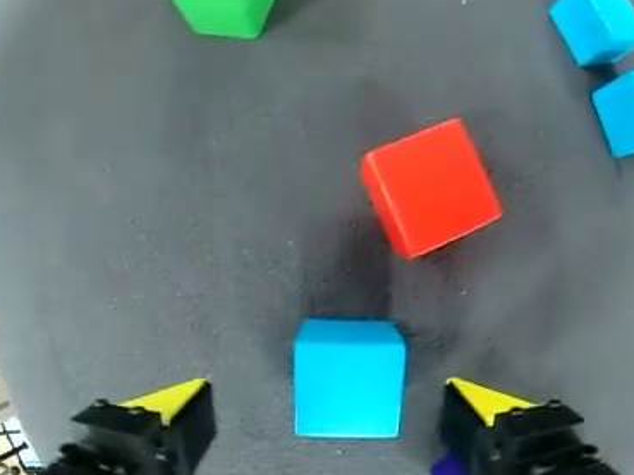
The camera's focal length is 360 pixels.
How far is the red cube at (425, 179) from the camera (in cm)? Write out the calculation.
True size ≈ 2.9 cm
Opposite edges: (406, 138), (453, 240)
Size in the image = √((453 - 406)² + (240 - 138)²) = 112 px
Depth = focal length × true size / size in the image = 360 × 2.9 / 112 = 9.3 cm
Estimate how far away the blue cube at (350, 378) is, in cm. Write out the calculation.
True size ≈ 2.9 cm
Opposite edges: (293, 377), (403, 380)
Size in the image = √((403 - 293)² + (380 - 377)²) = 110 px
Depth = focal length × true size / size in the image = 360 × 2.9 / 110 = 9.5 cm
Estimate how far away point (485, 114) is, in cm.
11.8
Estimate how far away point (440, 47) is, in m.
0.118
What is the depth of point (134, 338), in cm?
12.3
